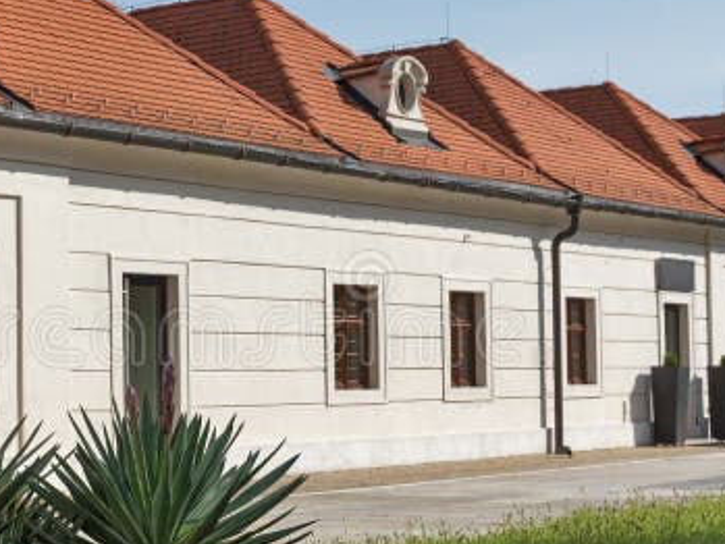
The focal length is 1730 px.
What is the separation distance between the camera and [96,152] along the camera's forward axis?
1926 centimetres

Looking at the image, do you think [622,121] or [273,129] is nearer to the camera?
[273,129]

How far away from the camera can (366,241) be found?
23.4m

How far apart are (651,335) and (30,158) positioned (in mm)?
14272

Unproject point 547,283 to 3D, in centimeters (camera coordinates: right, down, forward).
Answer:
(285, 18, 2703)

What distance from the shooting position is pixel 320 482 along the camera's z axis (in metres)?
20.3

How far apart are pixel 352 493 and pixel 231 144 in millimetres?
4617

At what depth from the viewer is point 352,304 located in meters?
23.5

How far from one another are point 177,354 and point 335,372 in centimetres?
312

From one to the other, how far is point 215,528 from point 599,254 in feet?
73.4

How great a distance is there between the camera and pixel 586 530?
12069 mm

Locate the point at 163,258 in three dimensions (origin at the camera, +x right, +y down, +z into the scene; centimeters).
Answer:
(-234, -16, 2019)

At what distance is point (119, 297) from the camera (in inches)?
769

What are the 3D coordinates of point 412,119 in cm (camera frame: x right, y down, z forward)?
(73, -226, 2581)

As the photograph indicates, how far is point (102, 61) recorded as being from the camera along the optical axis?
21.2m

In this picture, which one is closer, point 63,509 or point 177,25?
point 63,509

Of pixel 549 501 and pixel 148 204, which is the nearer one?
pixel 549 501

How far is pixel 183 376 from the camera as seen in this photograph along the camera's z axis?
803 inches

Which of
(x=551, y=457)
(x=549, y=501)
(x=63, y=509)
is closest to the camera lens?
(x=63, y=509)

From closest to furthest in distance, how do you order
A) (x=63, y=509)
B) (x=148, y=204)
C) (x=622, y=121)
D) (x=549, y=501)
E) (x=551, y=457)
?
1. (x=63, y=509)
2. (x=549, y=501)
3. (x=148, y=204)
4. (x=551, y=457)
5. (x=622, y=121)

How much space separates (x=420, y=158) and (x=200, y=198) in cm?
487

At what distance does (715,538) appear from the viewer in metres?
11.5

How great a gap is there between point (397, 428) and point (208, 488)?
17246 mm
